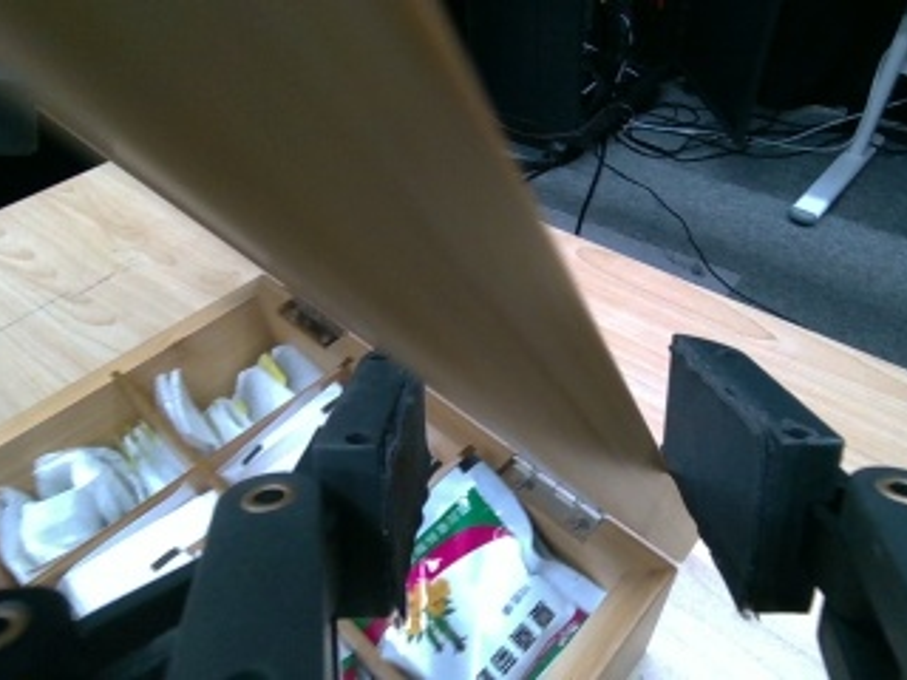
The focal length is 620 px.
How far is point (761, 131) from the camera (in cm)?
183.1
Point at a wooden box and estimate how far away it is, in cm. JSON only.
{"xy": [256, 318], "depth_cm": 29.5}
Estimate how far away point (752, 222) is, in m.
1.548
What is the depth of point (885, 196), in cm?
160.0
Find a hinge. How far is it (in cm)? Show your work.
Pixel: (576, 517)
Edge pixels: (508, 465), (594, 529)
Size in the image = √((594 - 508)² + (529 - 465)²) = 107 px
Real size ≈ 3.7 cm
Distance from the camera = focal length × real size / size in the image = 620 × 3.7 / 107 = 21.4 cm
